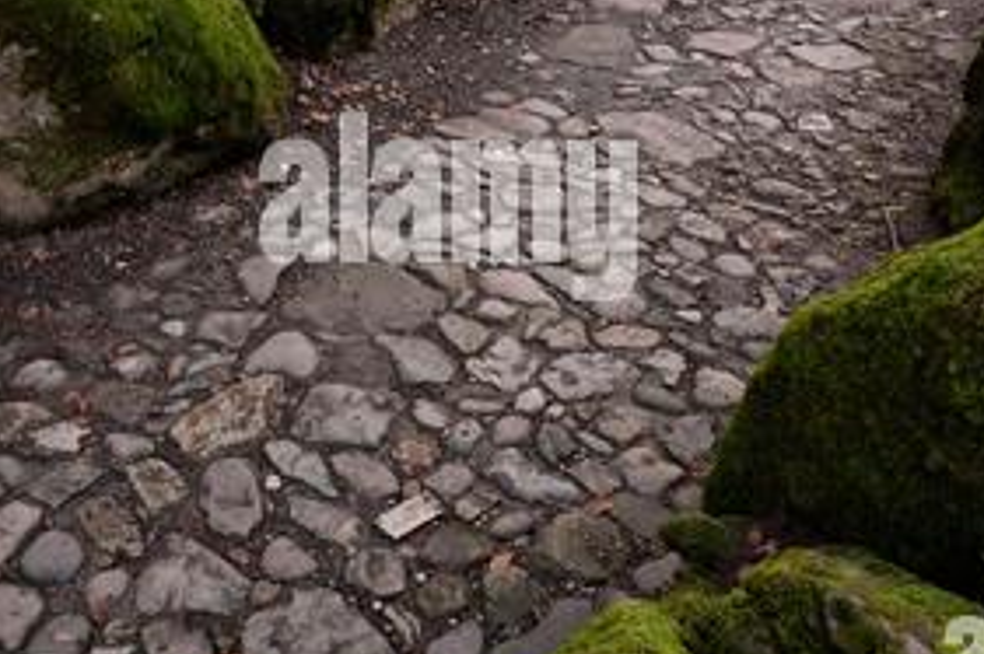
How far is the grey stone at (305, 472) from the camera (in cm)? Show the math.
Edges: (263, 448), (333, 480)
Actual size: about 26.6 cm
Apparent size = sqrt((333 - 263)^2 + (480 - 448)^2) = 77 px
Focal length: about 1130 px
Depth = focal length * actual size / apparent size = 1130 * 26.6 / 77 = 390.4 cm
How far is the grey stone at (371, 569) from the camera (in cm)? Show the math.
Edges: (344, 572), (407, 572)
Actual size: about 19.9 cm
Apparent size = 407 - 344 = 63 px
Depth = focal length * actual size / apparent size = 1130 * 19.9 / 63 = 356.9 cm
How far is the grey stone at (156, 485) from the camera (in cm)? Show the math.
Edges: (144, 457), (169, 507)
Actual size: about 18.9 cm
Apparent size = sqrt((169 - 144)^2 + (507 - 457)^2) = 56 px
Depth = focal length * actual size / apparent size = 1130 * 18.9 / 56 = 381.4 cm
